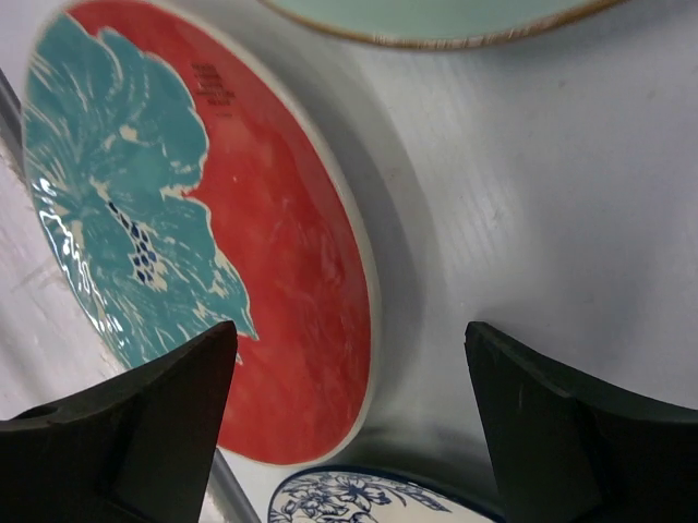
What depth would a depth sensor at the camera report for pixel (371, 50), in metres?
0.128 m
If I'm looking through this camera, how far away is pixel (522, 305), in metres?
0.137 m
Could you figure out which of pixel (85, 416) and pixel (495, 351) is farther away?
pixel (495, 351)
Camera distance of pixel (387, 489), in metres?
0.182 m
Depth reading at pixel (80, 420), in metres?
0.067 m
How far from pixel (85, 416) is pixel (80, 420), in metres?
0.003 m
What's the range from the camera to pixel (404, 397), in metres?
0.181 m
